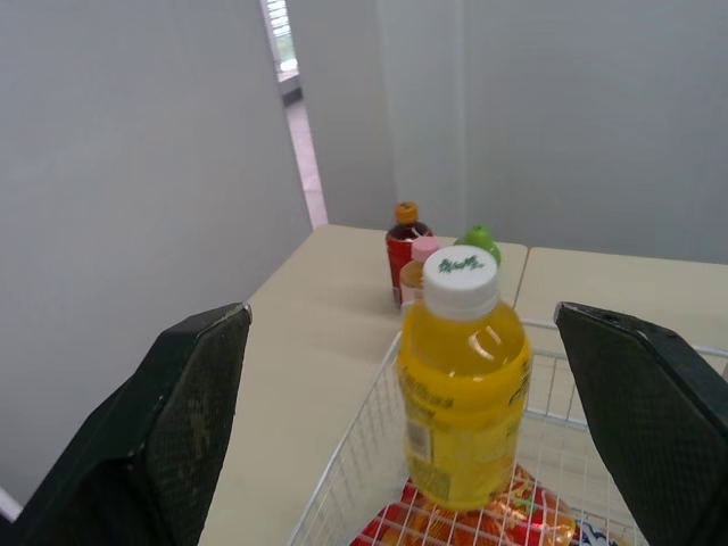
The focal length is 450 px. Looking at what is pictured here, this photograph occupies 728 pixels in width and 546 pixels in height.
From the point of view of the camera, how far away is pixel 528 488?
0.260 m

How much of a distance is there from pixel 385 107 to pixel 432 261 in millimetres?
743

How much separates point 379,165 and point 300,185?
0.180 m

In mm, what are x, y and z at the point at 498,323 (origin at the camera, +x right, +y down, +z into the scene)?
(51, 19, 171)

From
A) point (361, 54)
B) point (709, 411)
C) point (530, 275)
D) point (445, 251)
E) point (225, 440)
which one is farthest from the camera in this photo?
point (361, 54)

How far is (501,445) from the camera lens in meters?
0.193

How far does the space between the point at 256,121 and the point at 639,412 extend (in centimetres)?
86.1

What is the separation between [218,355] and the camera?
80 mm

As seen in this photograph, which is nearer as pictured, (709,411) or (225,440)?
(709,411)

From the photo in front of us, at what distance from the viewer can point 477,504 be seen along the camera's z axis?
227 mm

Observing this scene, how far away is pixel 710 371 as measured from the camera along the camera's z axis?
65 mm

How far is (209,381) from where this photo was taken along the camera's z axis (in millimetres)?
75

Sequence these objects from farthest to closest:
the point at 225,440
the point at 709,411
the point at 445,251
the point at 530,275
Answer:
the point at 530,275
the point at 445,251
the point at 225,440
the point at 709,411

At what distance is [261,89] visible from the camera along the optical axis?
835 millimetres

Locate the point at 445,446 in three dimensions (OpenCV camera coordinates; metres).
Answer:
(0.034, 0.075, 0.192)

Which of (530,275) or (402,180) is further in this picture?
(402,180)

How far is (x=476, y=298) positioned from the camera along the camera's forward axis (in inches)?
6.22

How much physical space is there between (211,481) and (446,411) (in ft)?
0.393

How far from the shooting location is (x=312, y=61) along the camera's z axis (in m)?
0.856

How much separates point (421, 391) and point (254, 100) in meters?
0.777

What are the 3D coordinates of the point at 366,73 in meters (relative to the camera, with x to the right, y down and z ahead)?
(0.002, -0.371, 0.828)

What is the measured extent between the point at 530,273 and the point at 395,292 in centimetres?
20.0

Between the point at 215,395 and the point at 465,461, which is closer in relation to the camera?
the point at 215,395
